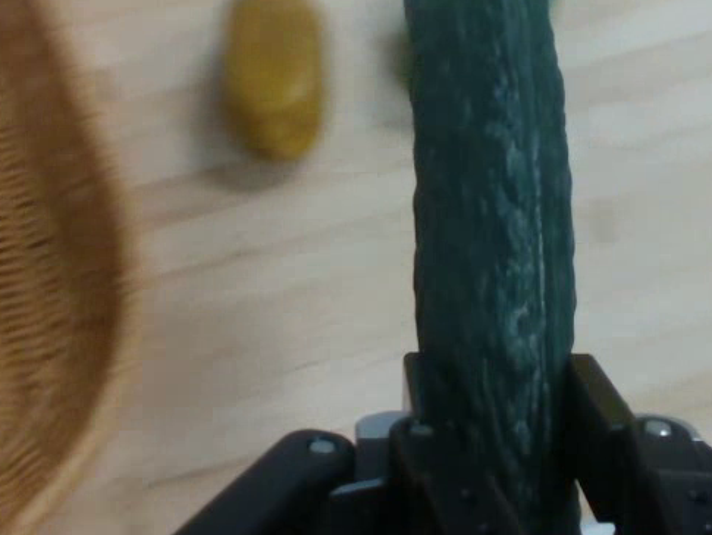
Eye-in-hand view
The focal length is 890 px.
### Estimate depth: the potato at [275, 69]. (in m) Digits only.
0.399

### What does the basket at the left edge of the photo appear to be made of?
Woven wicker or rattan

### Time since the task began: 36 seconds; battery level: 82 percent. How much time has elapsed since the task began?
36 seconds

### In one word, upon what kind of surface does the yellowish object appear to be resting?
Table

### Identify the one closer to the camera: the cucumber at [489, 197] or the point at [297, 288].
cucumber

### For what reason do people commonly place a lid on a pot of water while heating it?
A lid traps heat, so the water comes to a boil more quickly.

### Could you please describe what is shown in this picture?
A black gripper is holding a long dark green cucumber above a pale surface, with a yellowish-brown oblong object and part of a woven basket nearby.

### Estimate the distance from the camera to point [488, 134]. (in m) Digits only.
0.160

